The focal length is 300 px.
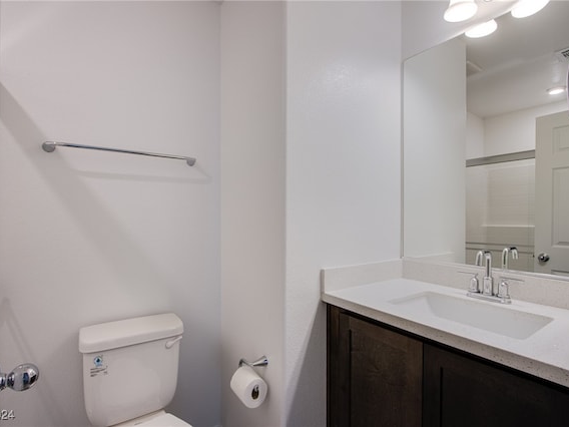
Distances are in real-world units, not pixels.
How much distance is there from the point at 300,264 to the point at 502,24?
1.33 metres

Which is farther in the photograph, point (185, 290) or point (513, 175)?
point (185, 290)

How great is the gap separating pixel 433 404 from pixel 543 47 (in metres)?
1.41

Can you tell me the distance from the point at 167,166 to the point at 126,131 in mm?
238

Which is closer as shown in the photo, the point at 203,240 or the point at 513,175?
the point at 513,175

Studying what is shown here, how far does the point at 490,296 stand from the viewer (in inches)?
48.4

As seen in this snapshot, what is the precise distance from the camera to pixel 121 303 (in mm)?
1389

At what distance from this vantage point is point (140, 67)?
145 cm

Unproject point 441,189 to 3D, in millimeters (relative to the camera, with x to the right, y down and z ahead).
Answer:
(797, -120, 1564)

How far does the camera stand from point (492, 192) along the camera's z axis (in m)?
1.36

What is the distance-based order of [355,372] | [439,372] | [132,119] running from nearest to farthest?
[439,372]
[355,372]
[132,119]

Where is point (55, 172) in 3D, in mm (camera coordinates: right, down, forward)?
(-958, -170, 1252)

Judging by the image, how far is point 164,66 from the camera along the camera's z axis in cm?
151

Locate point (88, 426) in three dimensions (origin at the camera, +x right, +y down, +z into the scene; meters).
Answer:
(-0.87, 0.94, 1.33)

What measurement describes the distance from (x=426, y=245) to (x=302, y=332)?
2.67ft

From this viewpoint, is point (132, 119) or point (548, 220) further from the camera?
point (132, 119)

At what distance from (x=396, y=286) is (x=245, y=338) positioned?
756mm

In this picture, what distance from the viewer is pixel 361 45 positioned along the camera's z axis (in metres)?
1.44

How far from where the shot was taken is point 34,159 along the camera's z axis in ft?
3.97

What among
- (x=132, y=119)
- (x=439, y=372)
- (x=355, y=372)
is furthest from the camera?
(x=132, y=119)

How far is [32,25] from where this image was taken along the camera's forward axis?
1.20 metres

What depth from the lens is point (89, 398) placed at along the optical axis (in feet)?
3.77

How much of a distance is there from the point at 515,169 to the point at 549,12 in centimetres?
60
